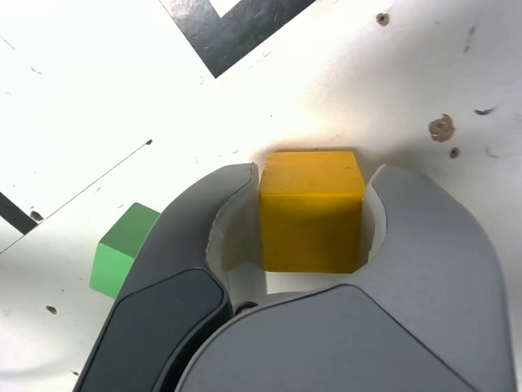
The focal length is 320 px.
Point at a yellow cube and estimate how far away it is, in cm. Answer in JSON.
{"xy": [310, 211], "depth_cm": 11.5}
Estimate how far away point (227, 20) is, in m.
0.137
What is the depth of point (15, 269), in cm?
25.2
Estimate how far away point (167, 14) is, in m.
0.140
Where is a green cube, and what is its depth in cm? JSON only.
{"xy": [121, 251], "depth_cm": 16.4}
